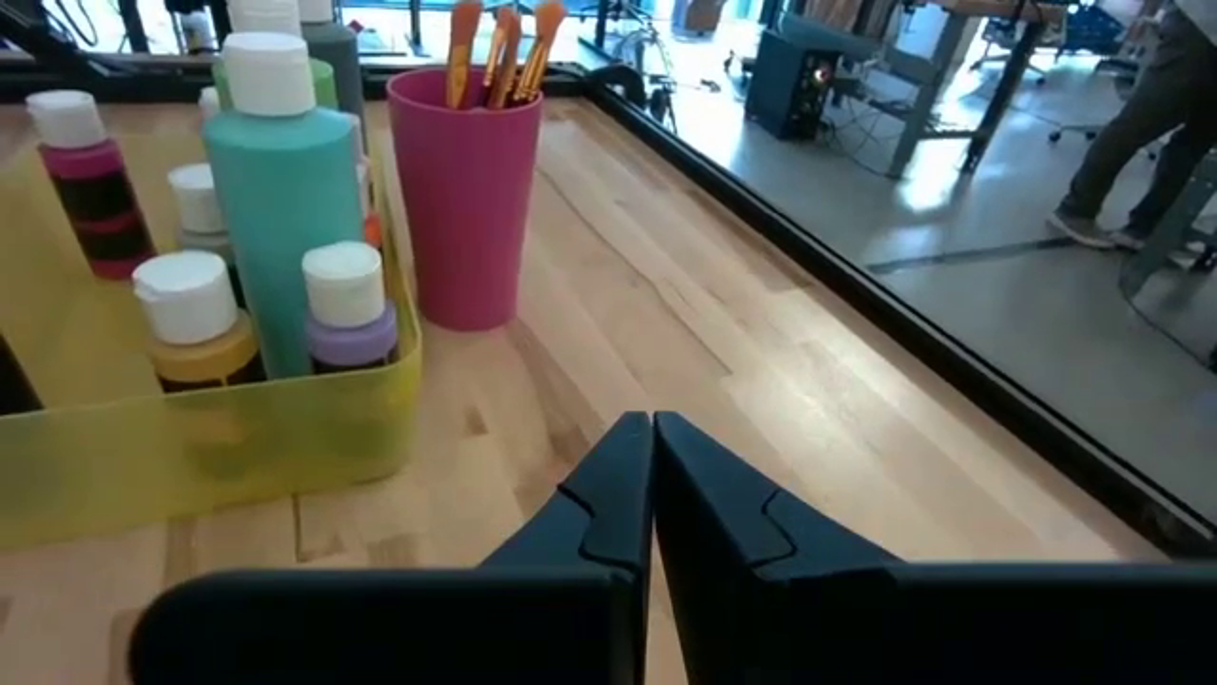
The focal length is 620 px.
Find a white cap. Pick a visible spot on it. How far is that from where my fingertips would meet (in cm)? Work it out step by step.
Where the fingertips would meet: at (665, 442), depth ≈ 10.9 cm
White cap: at (183, 288), depth ≈ 19.8 cm
Forward = object depth − fingertip depth = 19.8 − 10.9 = 8.9 cm
Right of the fingertips ≈ -14.6 cm
Down from the fingertips ≈ -3.4 cm
Straight-line distance = √(forward² + right² + down²) = √(8.9² + (-14.6)² + (-3.4)²) = 17.4 cm
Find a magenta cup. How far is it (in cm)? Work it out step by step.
Pixel: (466, 149)
Edges: (404, 199), (527, 199)
Apparent span = 527 − 404 = 123 px
Real span ≈ 6.2 cm
Depth = focal length × real span / apparent span = 620 × 6.2 / 123 = 31.3 cm
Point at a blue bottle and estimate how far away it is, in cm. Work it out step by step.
Pixel: (280, 143)
Edges: (223, 214), (358, 183)
Apparent span = √((358 − 223)² + (214 − 183)²) = 139 px
Real span ≈ 4.8 cm
Depth = focal length × real span / apparent span = 620 × 4.8 / 139 = 21.4 cm
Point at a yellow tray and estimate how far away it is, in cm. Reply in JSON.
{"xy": [134, 455], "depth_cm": 21.3}
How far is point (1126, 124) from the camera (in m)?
2.41
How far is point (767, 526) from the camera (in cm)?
6.7
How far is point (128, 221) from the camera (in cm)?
34.6
